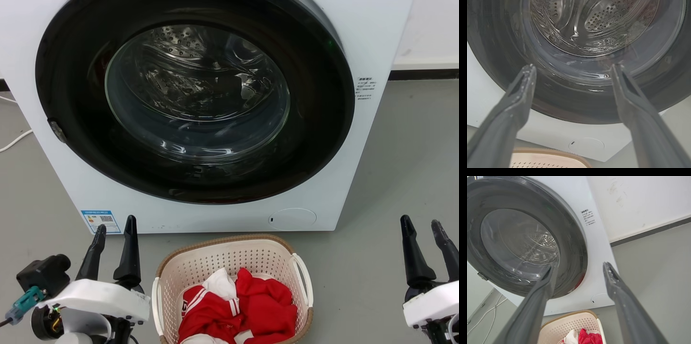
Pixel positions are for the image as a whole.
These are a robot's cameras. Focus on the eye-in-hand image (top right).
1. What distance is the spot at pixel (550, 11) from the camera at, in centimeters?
Roughly 39.1 centimeters from the viewpoint.
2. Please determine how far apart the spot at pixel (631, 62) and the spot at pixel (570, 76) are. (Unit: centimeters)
They're about 14.2 centimeters apart.
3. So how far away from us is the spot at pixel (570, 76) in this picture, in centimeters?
Somewhere near 44.8 centimeters.
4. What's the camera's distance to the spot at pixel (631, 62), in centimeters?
Depth: 43.7 centimeters.
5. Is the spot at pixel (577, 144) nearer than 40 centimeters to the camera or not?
No.
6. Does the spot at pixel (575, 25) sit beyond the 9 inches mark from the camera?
Yes.
